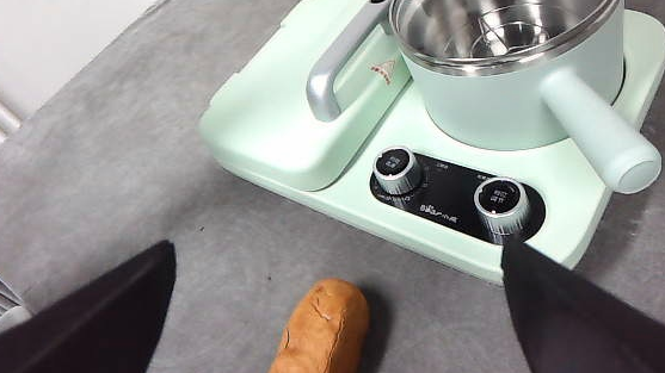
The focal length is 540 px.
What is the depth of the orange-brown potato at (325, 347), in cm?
38.9
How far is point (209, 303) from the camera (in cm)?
48.4
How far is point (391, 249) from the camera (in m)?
0.448
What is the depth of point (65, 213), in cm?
65.6
